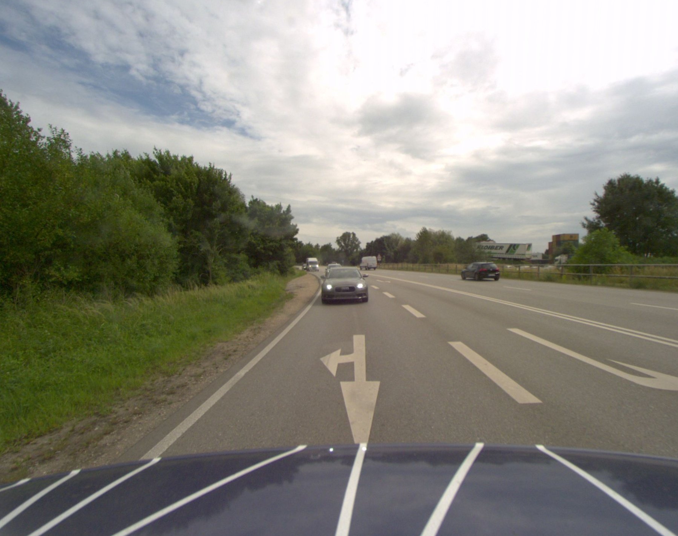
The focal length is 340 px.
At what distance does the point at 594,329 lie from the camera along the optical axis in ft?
24.3

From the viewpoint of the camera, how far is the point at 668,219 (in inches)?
1468

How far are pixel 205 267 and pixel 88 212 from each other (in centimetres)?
1229

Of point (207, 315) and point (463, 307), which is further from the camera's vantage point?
point (463, 307)

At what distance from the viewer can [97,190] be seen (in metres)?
11.9

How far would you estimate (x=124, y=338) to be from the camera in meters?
7.56

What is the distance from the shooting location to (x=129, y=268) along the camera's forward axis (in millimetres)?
13345

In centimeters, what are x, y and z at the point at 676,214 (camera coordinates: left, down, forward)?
(-3991, -626, 3764)

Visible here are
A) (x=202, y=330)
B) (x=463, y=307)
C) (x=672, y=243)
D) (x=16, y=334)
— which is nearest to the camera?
(x=16, y=334)

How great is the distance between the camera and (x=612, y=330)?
7307mm

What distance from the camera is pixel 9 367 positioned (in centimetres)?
546

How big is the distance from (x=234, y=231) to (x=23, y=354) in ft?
65.4

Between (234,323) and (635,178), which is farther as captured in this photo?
(635,178)

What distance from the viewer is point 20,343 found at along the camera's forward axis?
6429 millimetres

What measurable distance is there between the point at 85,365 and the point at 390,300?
11112 mm

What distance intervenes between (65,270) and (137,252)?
11.0 feet

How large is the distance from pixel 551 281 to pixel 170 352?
23.3m

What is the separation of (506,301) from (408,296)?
4.57m

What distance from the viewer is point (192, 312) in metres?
11.3

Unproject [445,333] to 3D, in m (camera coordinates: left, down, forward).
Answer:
(-2.48, 1.49, 7.71)

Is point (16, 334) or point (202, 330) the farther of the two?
point (202, 330)

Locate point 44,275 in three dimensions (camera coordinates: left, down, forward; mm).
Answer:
(8767, 241, 11058)

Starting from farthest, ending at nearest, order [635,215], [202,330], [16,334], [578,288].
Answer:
[635,215]
[578,288]
[202,330]
[16,334]
